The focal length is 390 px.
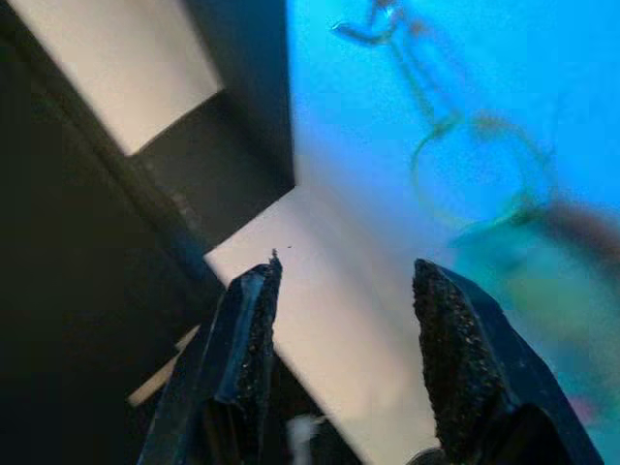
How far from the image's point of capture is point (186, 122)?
66.6 cm

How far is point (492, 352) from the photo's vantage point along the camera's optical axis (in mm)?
73

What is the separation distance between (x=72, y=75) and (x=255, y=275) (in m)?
0.714

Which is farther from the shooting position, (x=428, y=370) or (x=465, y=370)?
(x=428, y=370)

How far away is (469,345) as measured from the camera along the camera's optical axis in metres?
0.077

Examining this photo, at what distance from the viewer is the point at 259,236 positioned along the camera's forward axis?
2.347ft

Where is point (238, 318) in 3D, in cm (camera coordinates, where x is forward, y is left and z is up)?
(8.2, 1.5, -1.9)

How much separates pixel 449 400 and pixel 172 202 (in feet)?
2.198

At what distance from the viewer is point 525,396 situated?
0.067 metres

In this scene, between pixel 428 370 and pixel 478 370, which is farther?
pixel 428 370

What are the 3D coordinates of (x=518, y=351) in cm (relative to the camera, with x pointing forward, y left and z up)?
(7.5, -4.0, -2.4)

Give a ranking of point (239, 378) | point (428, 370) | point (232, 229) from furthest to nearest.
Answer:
point (232, 229) → point (428, 370) → point (239, 378)

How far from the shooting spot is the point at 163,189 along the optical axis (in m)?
0.681

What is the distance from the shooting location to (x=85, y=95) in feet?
2.119

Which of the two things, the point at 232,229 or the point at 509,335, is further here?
the point at 232,229

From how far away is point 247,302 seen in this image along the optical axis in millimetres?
86

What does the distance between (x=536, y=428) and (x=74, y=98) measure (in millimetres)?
772

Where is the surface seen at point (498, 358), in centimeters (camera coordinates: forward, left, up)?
(7.2, -3.5, -2.4)

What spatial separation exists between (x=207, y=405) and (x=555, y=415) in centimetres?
5.8

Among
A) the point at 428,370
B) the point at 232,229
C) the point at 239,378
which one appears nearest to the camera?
the point at 239,378

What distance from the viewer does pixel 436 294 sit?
0.307 ft

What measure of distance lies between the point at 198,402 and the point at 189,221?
0.663 meters
